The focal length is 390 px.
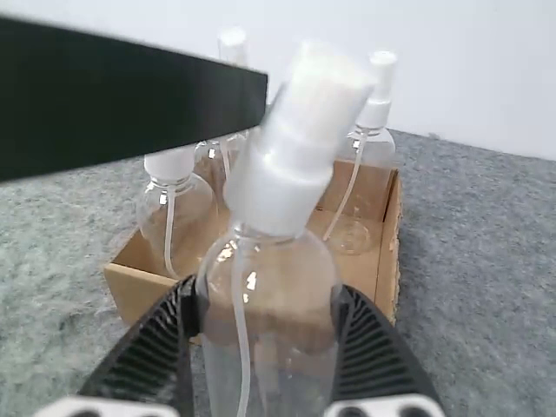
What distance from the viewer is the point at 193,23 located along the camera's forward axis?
556 millimetres

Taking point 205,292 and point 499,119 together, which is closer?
point 205,292

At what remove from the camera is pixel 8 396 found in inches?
10.32

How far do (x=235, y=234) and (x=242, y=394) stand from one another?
58 mm

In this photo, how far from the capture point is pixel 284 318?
11.6cm

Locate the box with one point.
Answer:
(387, 226)

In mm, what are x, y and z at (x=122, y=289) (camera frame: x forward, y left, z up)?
(267, 112, -54)

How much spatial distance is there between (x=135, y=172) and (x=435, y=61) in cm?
37.9

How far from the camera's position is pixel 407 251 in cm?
37.1

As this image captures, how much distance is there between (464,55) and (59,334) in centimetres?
48.8

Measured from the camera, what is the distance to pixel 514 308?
1.067ft

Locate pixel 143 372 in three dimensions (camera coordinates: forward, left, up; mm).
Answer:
(92, 33, -38)

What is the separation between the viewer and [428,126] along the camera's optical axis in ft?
1.68

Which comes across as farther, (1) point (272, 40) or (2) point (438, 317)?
(1) point (272, 40)

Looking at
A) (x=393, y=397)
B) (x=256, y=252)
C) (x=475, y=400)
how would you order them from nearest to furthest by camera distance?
(x=393, y=397)
(x=256, y=252)
(x=475, y=400)

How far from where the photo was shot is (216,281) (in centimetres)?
12.0

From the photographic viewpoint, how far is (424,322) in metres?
0.31

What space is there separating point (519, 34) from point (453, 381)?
362mm
